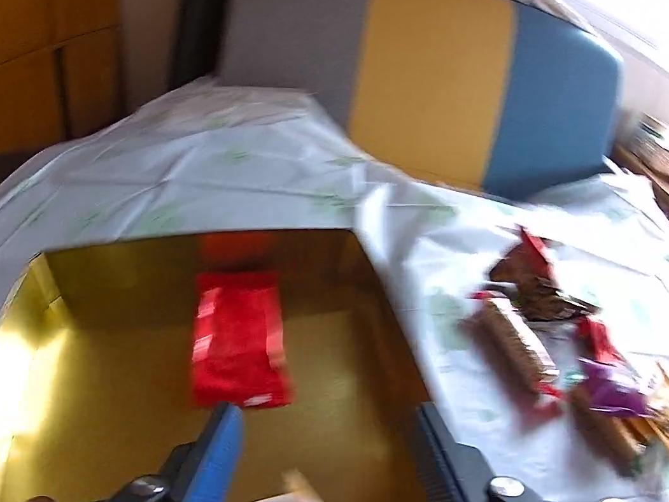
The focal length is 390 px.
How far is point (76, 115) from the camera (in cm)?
94.4
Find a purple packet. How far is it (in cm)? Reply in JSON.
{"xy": [615, 393], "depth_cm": 22.4}
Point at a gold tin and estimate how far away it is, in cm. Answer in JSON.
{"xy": [16, 345], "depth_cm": 21.9}
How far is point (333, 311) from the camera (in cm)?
30.3
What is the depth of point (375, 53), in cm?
82.2
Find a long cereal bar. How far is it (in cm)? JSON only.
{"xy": [516, 351], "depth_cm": 27.9}
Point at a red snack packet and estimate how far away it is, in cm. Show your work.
Position in the image: (239, 348)
Edges: (192, 340), (283, 339)
Size in pixels = √((283 - 192)² + (340 - 339)²) = 91 px
Actual size ≈ 6.2 cm
Distance = focal length × actual size / size in pixels = 390 × 6.2 / 91 = 26.6 cm
